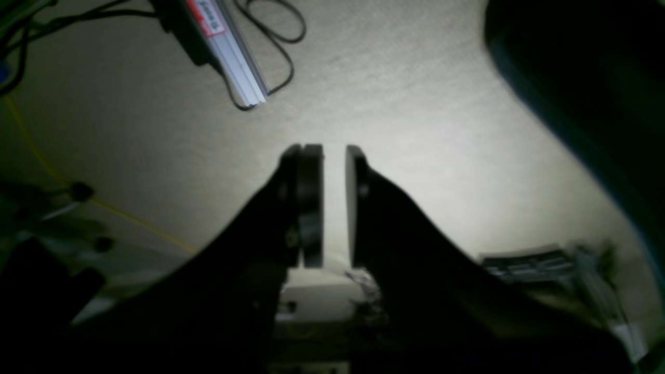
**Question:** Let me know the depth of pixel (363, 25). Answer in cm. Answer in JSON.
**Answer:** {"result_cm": 66.9}

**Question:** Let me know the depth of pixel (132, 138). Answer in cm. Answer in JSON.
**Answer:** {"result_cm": 96.2}

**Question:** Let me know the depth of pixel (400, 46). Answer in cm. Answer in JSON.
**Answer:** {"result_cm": 69.8}

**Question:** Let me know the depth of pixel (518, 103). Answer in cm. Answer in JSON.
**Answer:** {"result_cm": 78.7}

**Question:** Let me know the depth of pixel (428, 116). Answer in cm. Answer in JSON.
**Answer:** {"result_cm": 83.3}

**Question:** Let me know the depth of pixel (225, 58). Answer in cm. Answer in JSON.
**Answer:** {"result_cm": 69.2}

